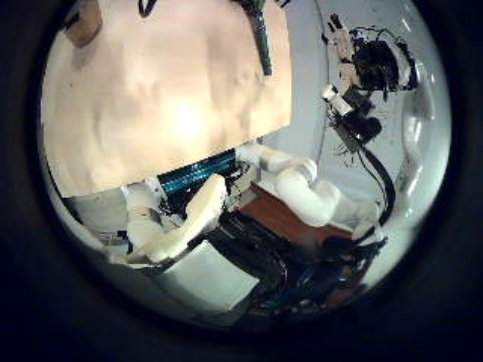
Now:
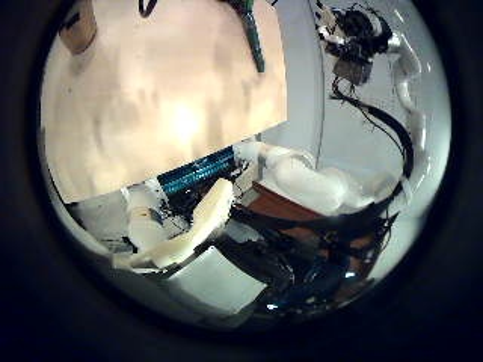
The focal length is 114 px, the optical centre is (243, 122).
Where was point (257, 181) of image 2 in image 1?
[255, 182]
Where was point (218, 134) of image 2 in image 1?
[219, 136]
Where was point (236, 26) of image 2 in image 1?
[244, 26]
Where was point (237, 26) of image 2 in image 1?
[245, 26]
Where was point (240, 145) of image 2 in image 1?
[242, 148]
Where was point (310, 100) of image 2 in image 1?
[313, 104]
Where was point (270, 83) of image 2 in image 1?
[276, 87]
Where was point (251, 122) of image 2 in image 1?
[253, 125]
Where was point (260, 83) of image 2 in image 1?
[265, 86]
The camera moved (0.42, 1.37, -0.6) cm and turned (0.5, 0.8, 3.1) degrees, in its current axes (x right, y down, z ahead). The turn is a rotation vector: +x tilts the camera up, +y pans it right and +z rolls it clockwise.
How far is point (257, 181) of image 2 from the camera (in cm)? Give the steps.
Same point in image 1: (255, 182)
Lens distortion: too large to triangulate
Depth ≈ 175.0 cm
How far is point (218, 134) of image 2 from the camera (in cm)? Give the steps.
Same point in image 1: (219, 136)
Lens distortion: small
Without the rotation = (219, 136) rotated by (-0.5, -0.8, -3.1) degrees = (218, 138)
Disparity in y = 138 − 134 = 4 px, too small to triangulate
Depth ≈ 38.7 cm
